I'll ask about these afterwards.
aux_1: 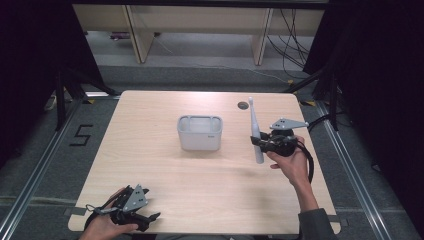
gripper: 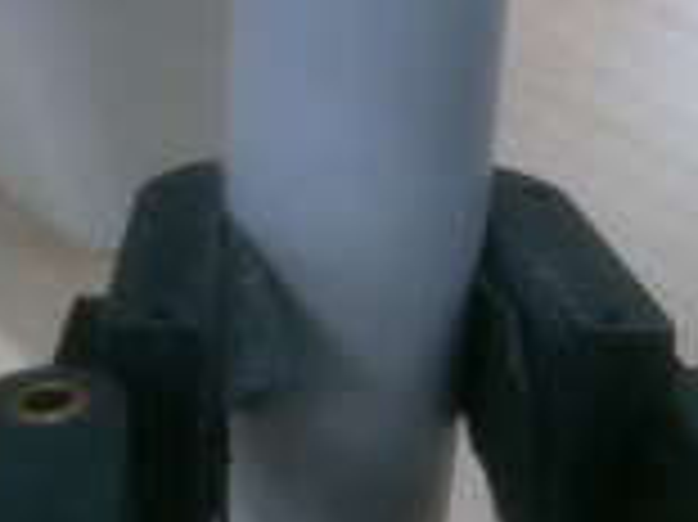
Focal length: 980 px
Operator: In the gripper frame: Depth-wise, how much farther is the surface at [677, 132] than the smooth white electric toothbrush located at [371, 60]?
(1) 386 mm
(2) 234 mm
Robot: 2
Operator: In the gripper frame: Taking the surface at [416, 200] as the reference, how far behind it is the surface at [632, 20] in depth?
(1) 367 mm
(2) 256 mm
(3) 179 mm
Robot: 2
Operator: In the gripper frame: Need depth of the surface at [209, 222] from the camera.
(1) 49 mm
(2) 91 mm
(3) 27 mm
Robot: 2
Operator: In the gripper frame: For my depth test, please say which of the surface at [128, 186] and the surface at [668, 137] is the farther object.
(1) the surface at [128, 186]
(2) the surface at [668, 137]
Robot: 2
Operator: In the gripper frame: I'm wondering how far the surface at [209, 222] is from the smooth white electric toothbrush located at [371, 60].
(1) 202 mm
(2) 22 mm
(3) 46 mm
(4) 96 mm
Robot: 2
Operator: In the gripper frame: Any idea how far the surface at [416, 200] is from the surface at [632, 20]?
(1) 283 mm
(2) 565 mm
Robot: 1
